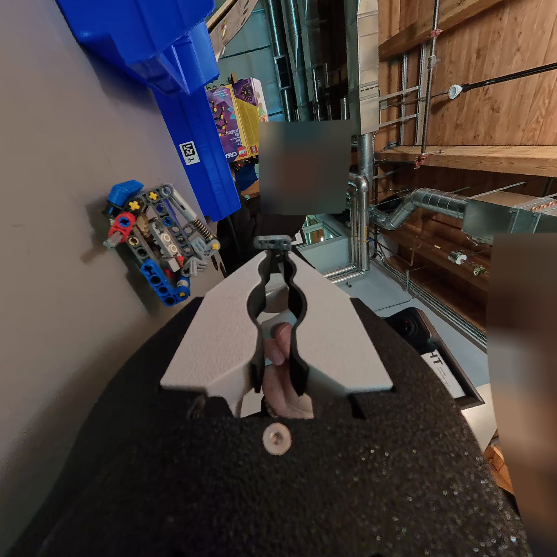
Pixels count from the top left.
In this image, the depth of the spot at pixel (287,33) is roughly 4.865 meters.
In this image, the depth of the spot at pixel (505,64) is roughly 2.171 meters.
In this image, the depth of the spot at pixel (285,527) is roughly 0.039 meters.
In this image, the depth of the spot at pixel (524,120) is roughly 2.163 meters.
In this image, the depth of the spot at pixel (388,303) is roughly 3.586 meters.
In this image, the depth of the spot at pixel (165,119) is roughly 0.471 meters.
